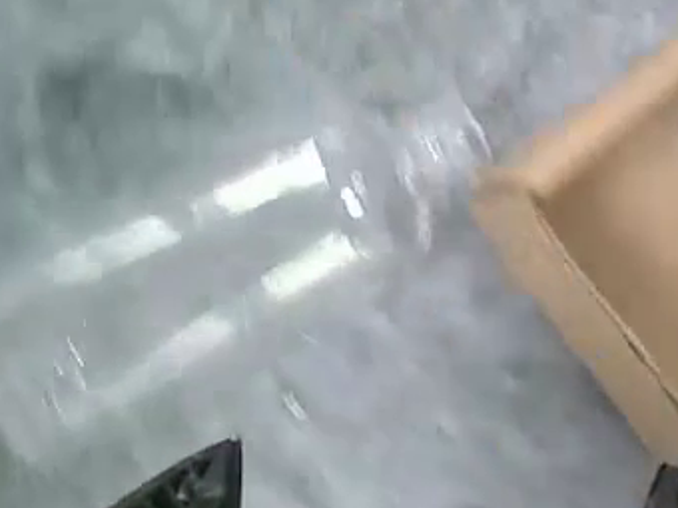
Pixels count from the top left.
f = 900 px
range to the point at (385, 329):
21.1 cm
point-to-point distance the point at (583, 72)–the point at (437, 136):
3.7 cm
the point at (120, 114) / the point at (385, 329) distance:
7.9 cm
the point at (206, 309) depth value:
20.9 cm
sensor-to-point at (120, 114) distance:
20.8 cm
